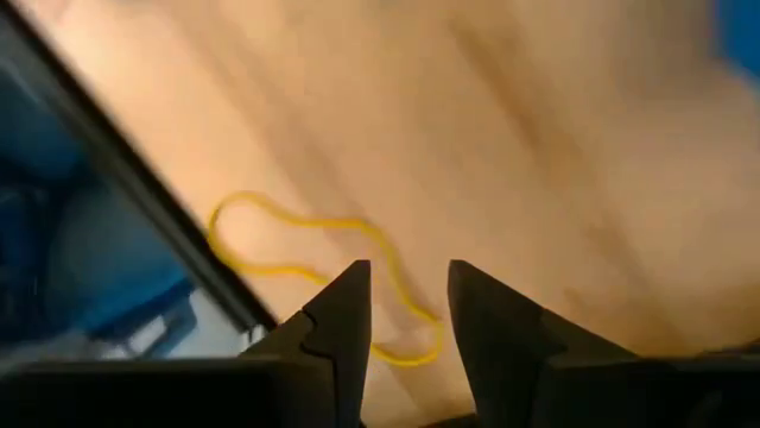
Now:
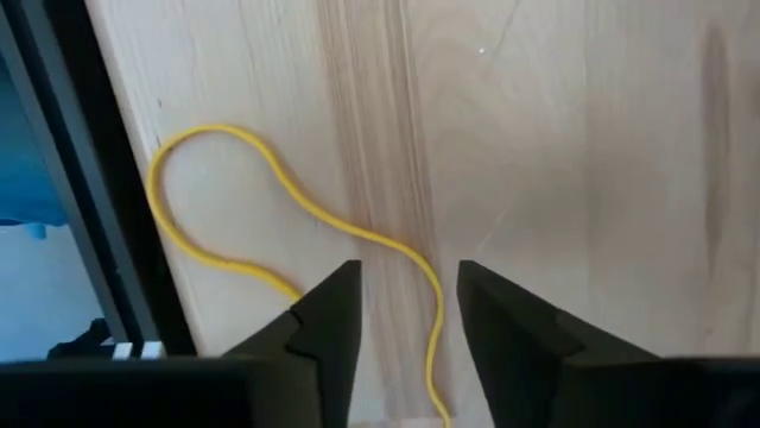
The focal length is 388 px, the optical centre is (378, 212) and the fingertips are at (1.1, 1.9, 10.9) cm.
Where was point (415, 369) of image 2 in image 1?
[395, 295]
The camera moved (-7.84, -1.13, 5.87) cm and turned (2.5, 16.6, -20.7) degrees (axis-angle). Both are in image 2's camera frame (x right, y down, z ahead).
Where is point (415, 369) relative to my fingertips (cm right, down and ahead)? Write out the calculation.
Same point in image 1: (395, 295)
Lens distortion: small
With the camera's turn undone = (395, 295) rotated by (-2.5, -16.6, 20.7) degrees = (247, 296)
Parallax in x = 247 - 415 = -168 px
Pixels from centre = 247 - 378 = -131 px
Depth = (focal length · move right - pixels from centre · move ahead) / parallax = (388 · (-7.84) - (-131) · 5.87) / (-168) = (-3041.92 - (-768.97)) / (-168) = -2272.95 / (-168) = 13.5 cm
Right of the camera = (x - centre x) · depth / focal length = (415 - 378) · 13.5 / 388 = 1.3 cm
Down from the camera = (y - centre y) · depth / focal length = (369 - 212) · 13.5 / 388 = 5.5 cm
Offset = (right, down, depth) - fingertips = (1.3, 5.5, 13.5) - (1.1, 1.9, 10.9) = (0.2, 3.6, 2.6) cm
Would closing now pinch that exact spot? no
